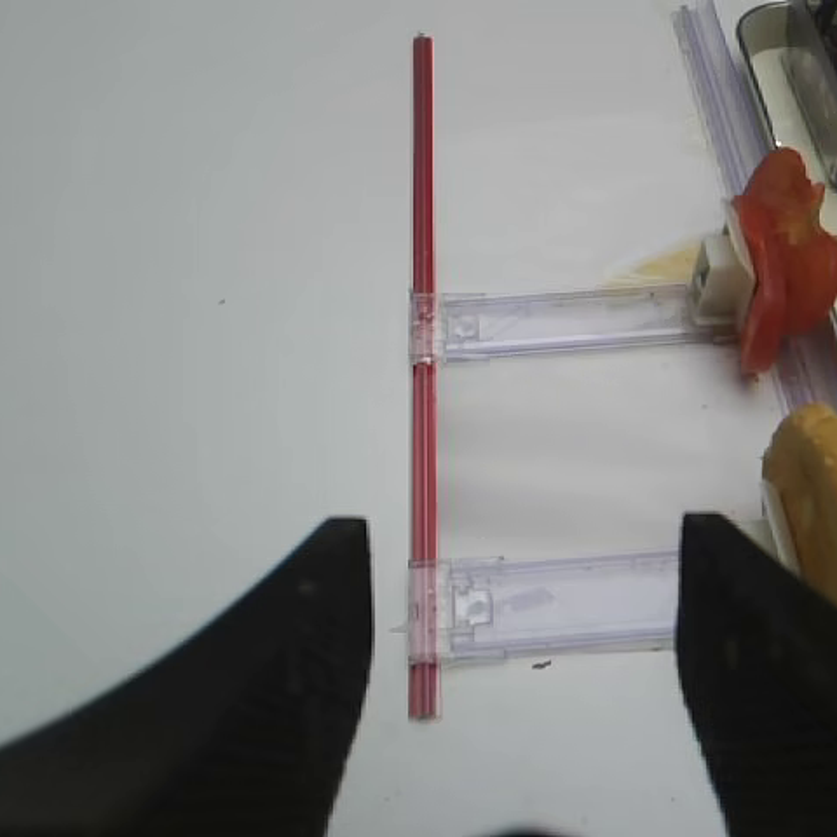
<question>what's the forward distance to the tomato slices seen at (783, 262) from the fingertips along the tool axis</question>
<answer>~253 mm.</answer>
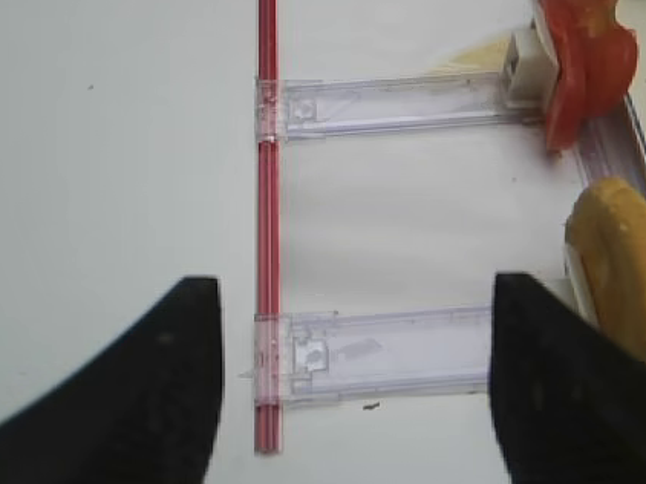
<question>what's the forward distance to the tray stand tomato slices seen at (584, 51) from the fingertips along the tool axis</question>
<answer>~254 mm.</answer>
